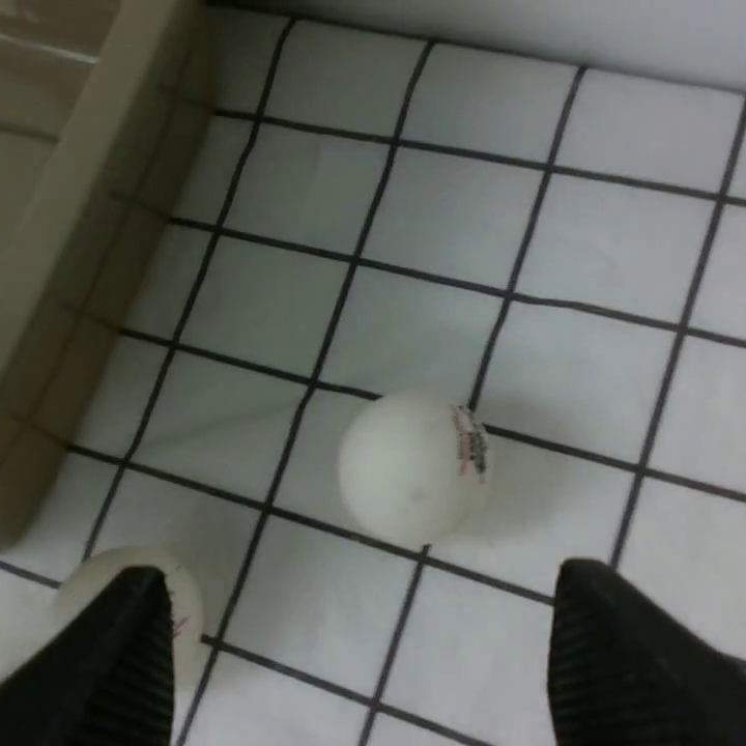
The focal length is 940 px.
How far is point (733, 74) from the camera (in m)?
0.26
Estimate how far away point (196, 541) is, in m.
0.27
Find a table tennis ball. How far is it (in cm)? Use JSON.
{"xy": [414, 449], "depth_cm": 22.6}
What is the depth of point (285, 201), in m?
0.30
